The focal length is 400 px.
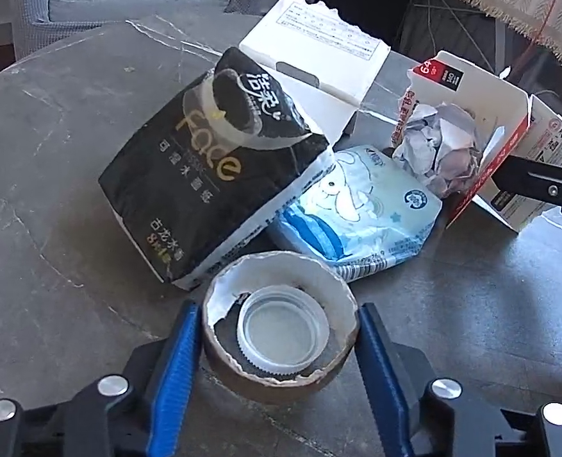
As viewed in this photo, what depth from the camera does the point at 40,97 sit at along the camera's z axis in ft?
0.646

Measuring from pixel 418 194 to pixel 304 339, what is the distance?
94 mm

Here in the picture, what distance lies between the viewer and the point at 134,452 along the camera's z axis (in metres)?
0.061

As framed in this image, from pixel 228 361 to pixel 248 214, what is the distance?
0.153 feet

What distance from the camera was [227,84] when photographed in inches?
5.02

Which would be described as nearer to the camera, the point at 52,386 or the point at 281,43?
the point at 52,386

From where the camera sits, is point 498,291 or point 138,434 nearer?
point 138,434

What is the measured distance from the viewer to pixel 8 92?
19.4 cm

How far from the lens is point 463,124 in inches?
6.94

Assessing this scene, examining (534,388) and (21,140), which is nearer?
(534,388)

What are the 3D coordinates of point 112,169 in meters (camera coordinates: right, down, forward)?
(-0.063, -0.021, 0.136)

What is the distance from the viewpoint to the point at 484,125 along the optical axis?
0.176m

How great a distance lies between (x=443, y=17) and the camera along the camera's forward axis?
135.3cm

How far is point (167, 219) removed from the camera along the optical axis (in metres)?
0.129

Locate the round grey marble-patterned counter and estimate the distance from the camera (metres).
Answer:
[25, 236], 0.137 metres

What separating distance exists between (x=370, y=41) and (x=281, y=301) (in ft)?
0.519

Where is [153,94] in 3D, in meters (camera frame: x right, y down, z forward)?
(-0.077, -0.081, 0.221)

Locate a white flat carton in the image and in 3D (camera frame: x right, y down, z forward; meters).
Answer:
[313,50], at (0.018, -0.098, 0.202)

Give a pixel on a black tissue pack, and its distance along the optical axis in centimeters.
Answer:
[211,172], 12.7 centimeters

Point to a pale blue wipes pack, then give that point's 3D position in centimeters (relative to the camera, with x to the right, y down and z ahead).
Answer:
[364, 217], at (3.7, -0.5, 16.9)

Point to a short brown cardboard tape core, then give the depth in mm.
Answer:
(281, 332), 123 mm

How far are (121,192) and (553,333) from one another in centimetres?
21.4
